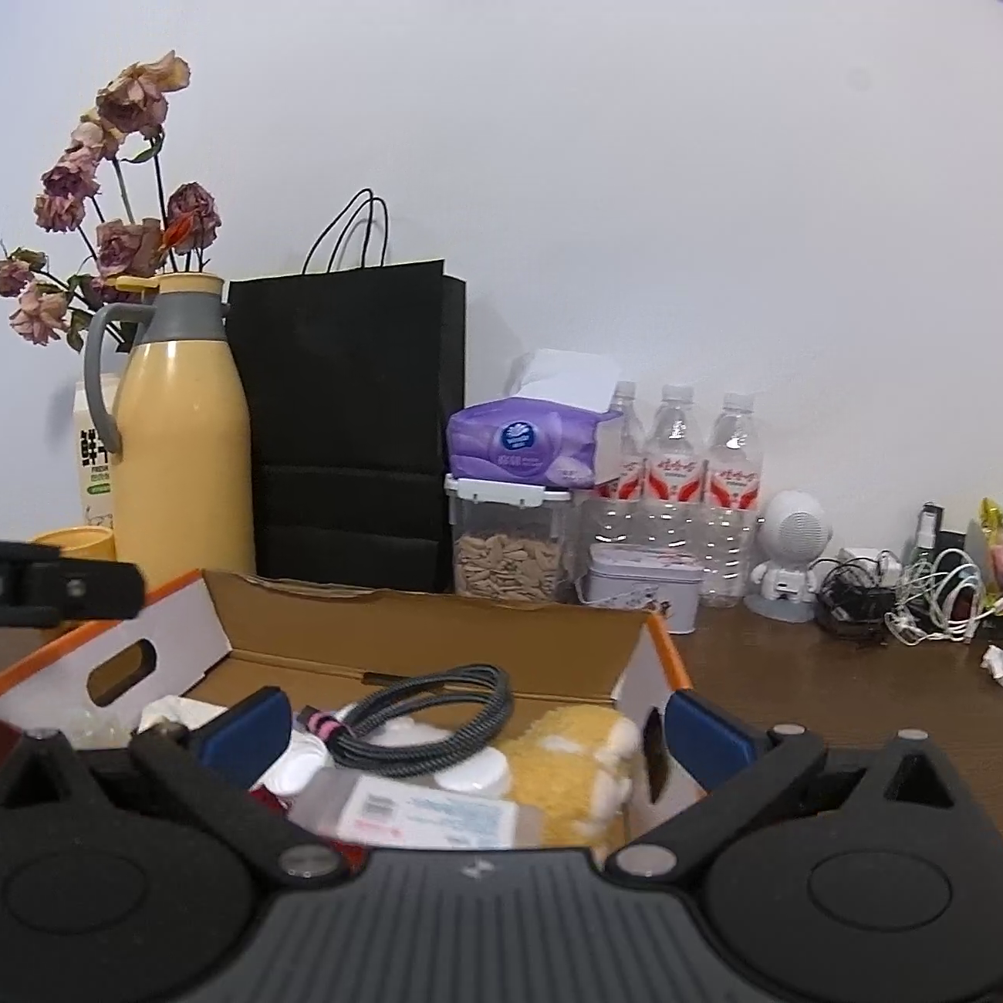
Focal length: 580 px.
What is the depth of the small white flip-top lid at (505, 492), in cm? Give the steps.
Physical span ≈ 11.0 cm
Edge pixels: (445, 486), (567, 500)
Apparent span = √((567 - 445)² + (500 - 486)²) = 123 px
Distance = focal length · physical span / apparent span = 580 · 11.0 / 123 = 51.9 cm
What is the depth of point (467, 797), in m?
0.185
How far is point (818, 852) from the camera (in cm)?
5.1
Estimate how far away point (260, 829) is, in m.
0.061
